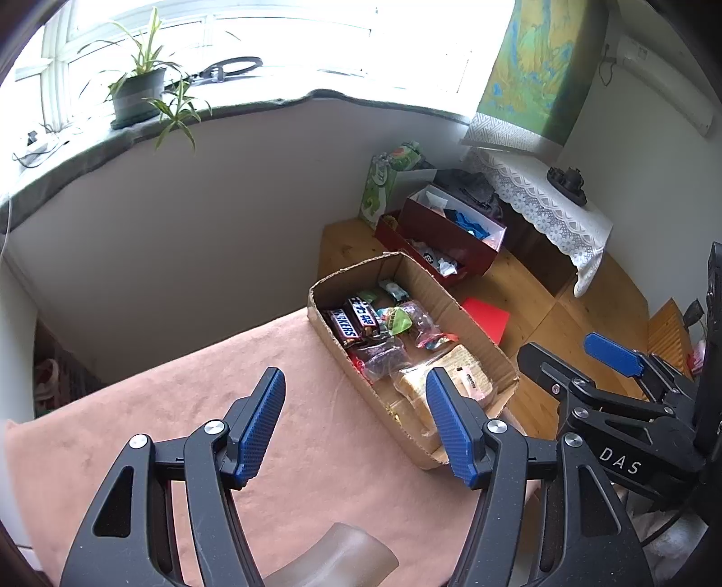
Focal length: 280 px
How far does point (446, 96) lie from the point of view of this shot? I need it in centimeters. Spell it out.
One hundred eighteen centimetres
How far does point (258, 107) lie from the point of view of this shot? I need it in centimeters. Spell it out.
Forty-eight centimetres
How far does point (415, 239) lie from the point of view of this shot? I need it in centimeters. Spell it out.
Eighty-four centimetres
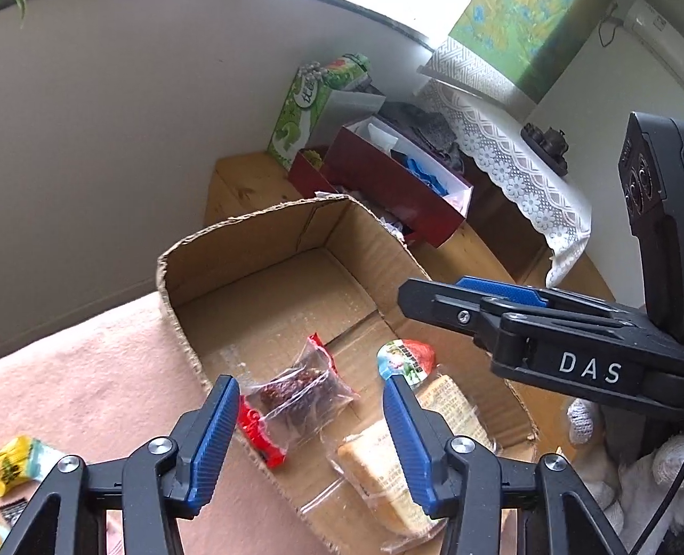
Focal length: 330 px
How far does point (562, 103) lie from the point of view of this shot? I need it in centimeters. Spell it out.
One hundred fifty-four centimetres
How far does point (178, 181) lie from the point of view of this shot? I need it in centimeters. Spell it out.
Sixty-six centimetres
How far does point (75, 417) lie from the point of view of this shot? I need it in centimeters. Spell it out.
Fourteen centimetres
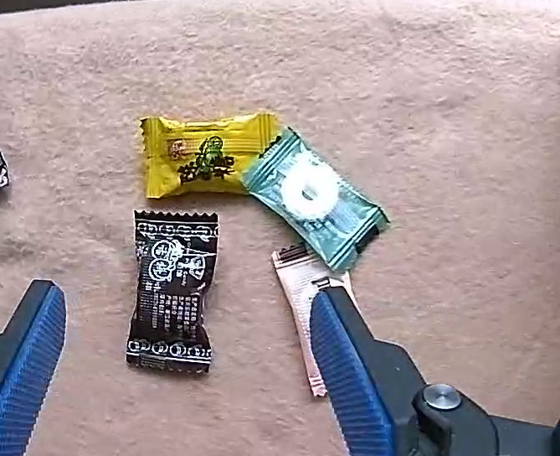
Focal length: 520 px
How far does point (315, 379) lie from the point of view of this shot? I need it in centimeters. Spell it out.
Sixteen centimetres
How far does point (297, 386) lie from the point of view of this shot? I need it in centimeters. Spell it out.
Sixteen centimetres
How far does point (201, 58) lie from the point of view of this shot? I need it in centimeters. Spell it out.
Eighteen centimetres
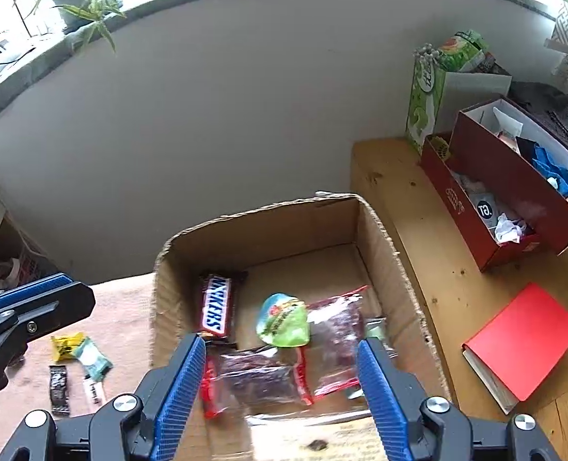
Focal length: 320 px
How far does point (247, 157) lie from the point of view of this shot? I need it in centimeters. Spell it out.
Seventy-four centimetres
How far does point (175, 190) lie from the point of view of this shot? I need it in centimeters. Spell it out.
Seventy-seven centimetres
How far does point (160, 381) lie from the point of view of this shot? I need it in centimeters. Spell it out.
Eight centimetres
